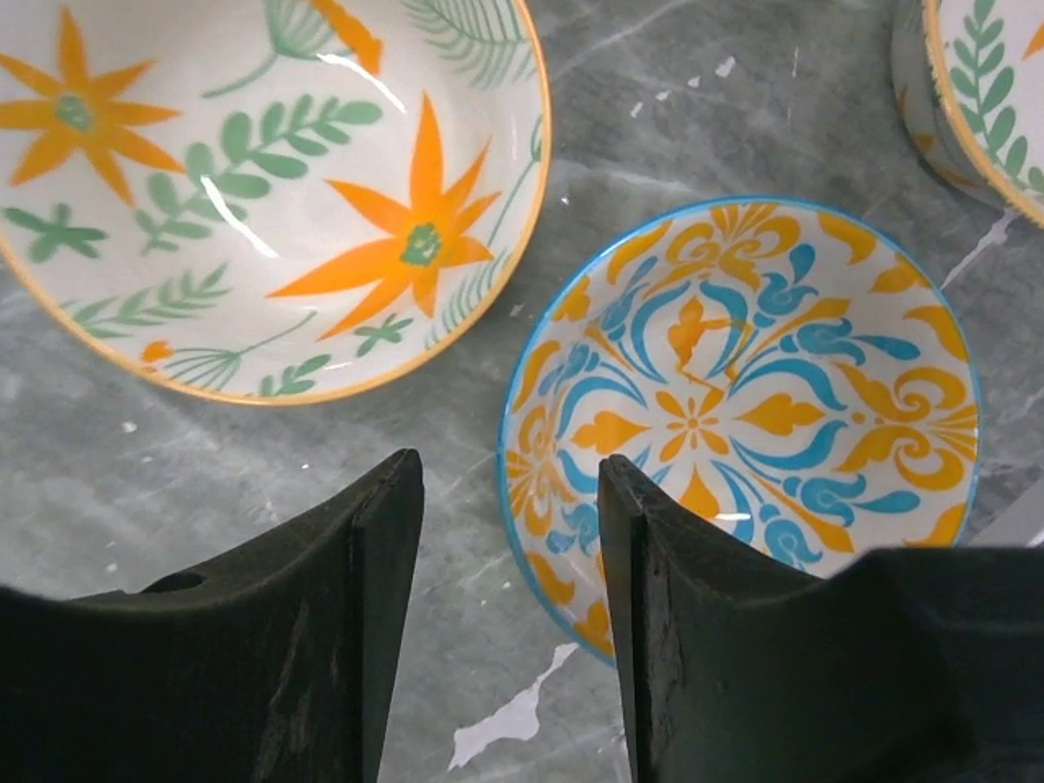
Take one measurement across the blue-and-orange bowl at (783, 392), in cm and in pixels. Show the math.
True size: about 11.6 cm
Opposite edges: (498, 486), (957, 326)
Size in pixels = sqrt((957 - 498)^2 + (486 - 326)^2) = 486 px
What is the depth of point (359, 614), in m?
0.100
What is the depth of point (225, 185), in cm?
17.5
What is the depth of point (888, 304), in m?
0.159
